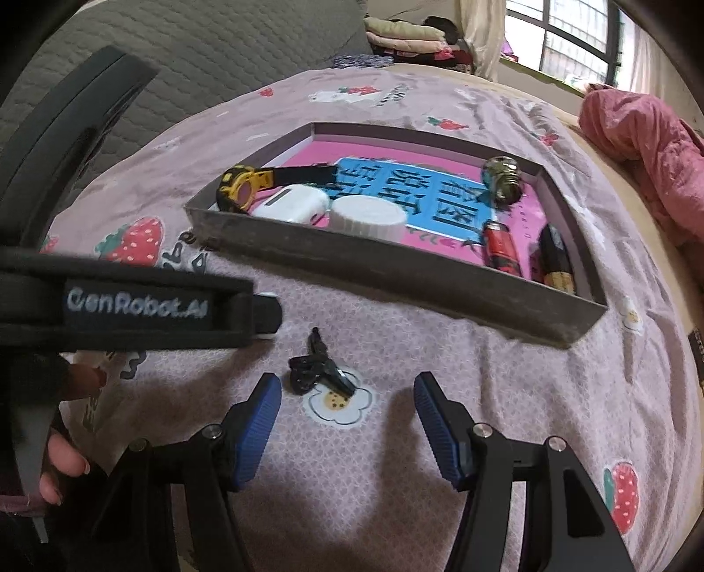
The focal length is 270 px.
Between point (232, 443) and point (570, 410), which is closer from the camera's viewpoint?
point (232, 443)

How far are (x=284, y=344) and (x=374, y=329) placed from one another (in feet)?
0.169

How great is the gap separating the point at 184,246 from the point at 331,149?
8.28 inches

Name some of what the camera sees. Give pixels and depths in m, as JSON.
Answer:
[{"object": "clip", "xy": [315, 368], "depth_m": 0.132}]

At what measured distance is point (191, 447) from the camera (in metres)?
0.064

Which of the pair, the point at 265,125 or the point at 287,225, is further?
the point at 265,125

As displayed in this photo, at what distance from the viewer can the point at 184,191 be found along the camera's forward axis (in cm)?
25.2

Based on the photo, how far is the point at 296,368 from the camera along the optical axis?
13.3cm

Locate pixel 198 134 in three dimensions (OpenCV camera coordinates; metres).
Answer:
(-0.286, -0.326, 0.372)

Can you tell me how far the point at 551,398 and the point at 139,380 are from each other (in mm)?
244

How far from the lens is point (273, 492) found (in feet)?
0.331

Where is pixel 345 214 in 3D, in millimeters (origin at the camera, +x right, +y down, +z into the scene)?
(-2, -54, 152)

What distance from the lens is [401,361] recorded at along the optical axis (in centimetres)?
13.8

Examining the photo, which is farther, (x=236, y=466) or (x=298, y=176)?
(x=298, y=176)

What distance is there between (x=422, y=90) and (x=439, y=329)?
649 mm

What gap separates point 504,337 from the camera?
138mm

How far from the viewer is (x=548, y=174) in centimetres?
21.3

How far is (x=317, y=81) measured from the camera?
552 mm
